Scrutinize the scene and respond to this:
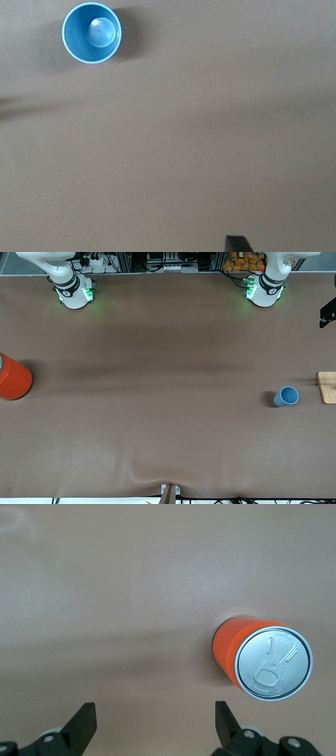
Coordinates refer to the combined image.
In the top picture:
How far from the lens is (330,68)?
0.645 meters

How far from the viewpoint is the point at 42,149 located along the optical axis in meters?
0.648

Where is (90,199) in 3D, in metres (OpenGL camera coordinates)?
(-0.133, -0.124, -0.675)

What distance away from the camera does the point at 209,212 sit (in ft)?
2.279

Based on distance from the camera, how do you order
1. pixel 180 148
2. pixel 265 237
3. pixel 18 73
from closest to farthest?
pixel 18 73
pixel 180 148
pixel 265 237

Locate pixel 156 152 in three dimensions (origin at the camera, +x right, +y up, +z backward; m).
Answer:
(-0.021, -0.044, -0.661)

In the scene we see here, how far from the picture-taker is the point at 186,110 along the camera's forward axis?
0.646 m

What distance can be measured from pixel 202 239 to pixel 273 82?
293 mm

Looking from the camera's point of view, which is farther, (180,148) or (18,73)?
(180,148)

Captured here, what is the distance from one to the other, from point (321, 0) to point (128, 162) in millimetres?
394

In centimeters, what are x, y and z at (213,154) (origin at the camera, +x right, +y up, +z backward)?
(7.4, -4.6, -66.8)

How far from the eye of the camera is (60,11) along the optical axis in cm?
59.4

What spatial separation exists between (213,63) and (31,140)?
0.322 metres

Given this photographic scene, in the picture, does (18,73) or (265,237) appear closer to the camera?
(18,73)

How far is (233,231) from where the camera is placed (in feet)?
2.315

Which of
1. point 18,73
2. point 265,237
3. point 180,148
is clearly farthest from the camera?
point 265,237

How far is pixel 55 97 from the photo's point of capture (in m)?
0.627

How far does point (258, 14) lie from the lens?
0.616m

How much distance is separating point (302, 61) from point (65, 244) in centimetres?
50.2

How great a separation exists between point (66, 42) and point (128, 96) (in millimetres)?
157

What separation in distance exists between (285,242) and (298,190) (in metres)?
0.098

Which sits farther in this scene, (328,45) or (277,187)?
(277,187)

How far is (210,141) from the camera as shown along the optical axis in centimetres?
66.2
